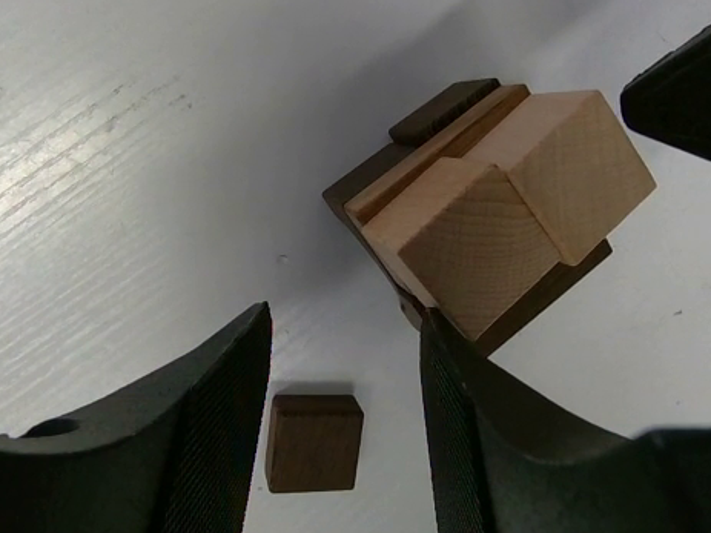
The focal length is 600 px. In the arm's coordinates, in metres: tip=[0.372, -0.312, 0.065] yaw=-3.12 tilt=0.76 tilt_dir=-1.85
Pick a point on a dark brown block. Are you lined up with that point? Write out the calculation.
Dark brown block: at (315, 430)
Going straight down, the gripper lands at: (305, 271)
Error right in the picture ≈ 0.001 m
Error up in the picture ≈ -0.052 m
Picture right, in the arm's axes = (cos(yaw), sin(yaw)) = (cos(-3.12), sin(-3.12)) = (-1.000, -0.022)
Picture up, in the arm's axes = (-sin(yaw), cos(yaw)) = (0.022, -1.000)
Move = error right · picture right + error up · picture up = 0.001 · (-1.000, -0.022) + (-0.052) · (0.022, -1.000) = (-0.002, 0.052) m
Goal = tip + move = (0.372, -0.312) + (-0.002, 0.052) = (0.370, -0.260) m
Length of the move = √((-0.002)² + 0.052²) = 0.052 m
Lined up (within 0.02 m)? 0.052 ≥ 0.02, so no
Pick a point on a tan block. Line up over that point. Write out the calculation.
Tan block: at (564, 151)
Going straight down, the gripper lands at: (305, 271)
Error right in the picture ≈ 0.047 m
Error up in the picture ≈ 0.041 m
Picture right, in the arm's axes = (cos(yaw), sin(yaw)) = (cos(-3.12), sin(-3.12)) = (-1.000, -0.022)
Picture up, in the arm's axes = (-sin(yaw), cos(yaw)) = (0.022, -1.000)
Move = error right · picture right + error up · picture up = 0.047 · (-1.000, -0.022) + 0.041 · (0.022, -1.000) = (-0.046, -0.042) m
Goal = tip + move = (0.372, -0.312) + (-0.046, -0.042) = (0.326, -0.354) m
Length of the move = √((-0.046)² + (-0.042)²) = 0.062 m
Already lined up (within 0.02 m)? 0.062 ≥ 0.02, so no
